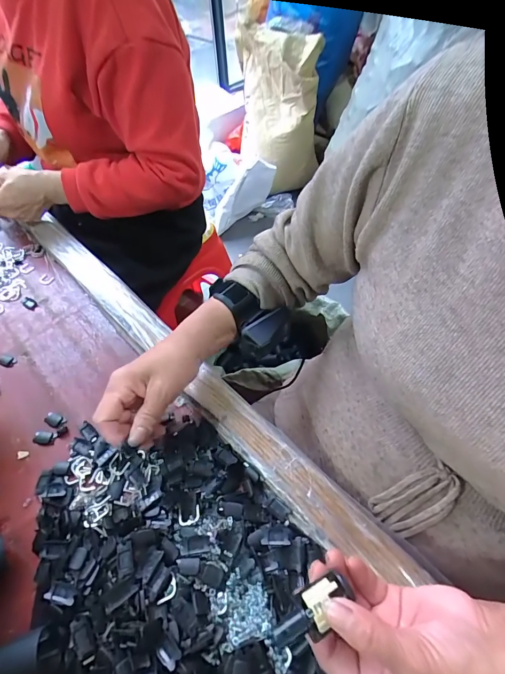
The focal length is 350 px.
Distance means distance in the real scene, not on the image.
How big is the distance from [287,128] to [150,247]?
1.109 meters

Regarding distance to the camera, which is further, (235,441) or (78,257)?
(78,257)

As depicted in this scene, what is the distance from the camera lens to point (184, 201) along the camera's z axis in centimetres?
60.0

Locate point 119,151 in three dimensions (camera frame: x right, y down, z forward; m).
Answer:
(-0.222, -0.309, 0.588)

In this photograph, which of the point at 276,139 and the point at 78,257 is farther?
the point at 276,139

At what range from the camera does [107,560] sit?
29.2 centimetres

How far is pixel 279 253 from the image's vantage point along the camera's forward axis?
1.242 ft

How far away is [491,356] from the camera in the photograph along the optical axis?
0.676ft

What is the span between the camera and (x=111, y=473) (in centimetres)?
34.9

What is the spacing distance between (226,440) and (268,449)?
4.6cm

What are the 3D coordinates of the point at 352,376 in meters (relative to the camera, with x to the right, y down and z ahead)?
(0.103, 0.041, 0.361)

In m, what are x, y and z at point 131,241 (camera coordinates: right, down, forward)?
(-0.228, -0.179, 0.661)

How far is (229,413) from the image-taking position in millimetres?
371

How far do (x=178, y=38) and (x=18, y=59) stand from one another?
26.1 centimetres

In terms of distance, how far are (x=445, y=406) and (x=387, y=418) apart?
101 mm

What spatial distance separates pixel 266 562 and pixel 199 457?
4.29 inches

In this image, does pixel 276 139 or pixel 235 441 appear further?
pixel 276 139

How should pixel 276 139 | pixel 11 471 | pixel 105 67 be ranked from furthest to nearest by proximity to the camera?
pixel 276 139, pixel 105 67, pixel 11 471

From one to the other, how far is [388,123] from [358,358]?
22.1cm

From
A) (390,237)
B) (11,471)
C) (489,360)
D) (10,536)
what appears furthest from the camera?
(11,471)

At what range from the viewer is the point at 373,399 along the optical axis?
0.337 meters

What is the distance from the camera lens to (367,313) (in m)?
0.273

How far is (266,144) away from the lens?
1518 mm
